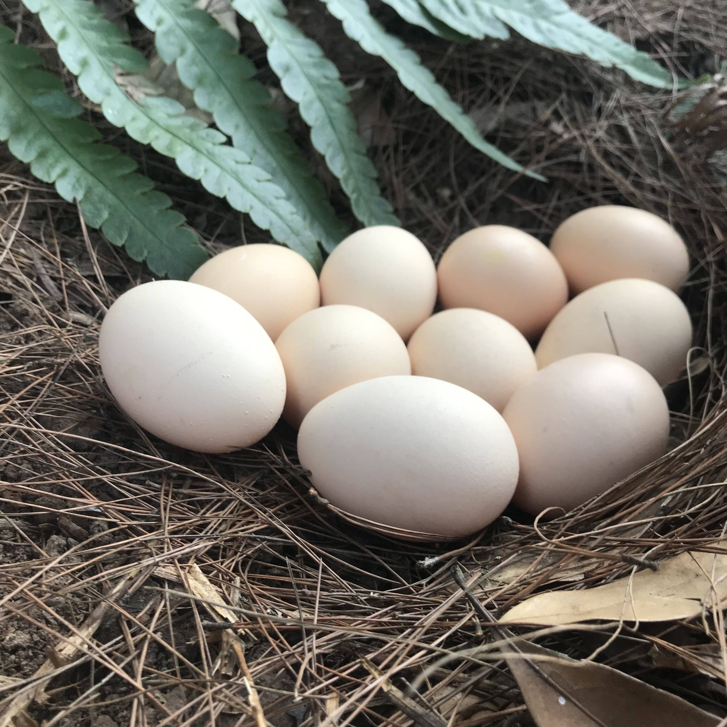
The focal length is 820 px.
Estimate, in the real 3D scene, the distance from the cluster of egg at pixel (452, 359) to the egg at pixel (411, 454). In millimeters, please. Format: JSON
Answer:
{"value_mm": 45}
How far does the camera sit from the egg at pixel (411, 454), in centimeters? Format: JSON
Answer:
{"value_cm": 20.6}
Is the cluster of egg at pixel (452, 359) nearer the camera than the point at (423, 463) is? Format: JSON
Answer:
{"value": false}
